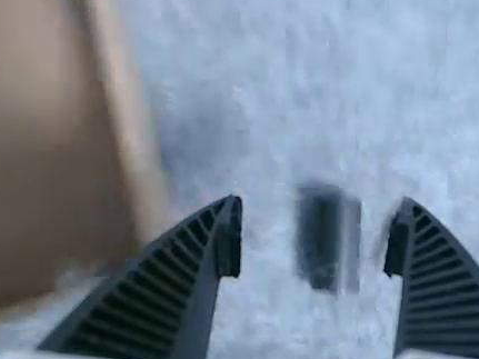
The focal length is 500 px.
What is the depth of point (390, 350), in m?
0.187
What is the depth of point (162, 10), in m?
0.218
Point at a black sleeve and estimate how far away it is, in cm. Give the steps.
Pixel: (328, 232)
Edges: (326, 291), (330, 184)
Size in pixels = sqrt((330 - 326)^2 + (291 - 184)^2) = 107 px
Physical size: about 4.1 cm
Distance = focal length * physical size / size in pixels = 500 * 4.1 / 107 = 19.2 cm
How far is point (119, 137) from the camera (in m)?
0.199
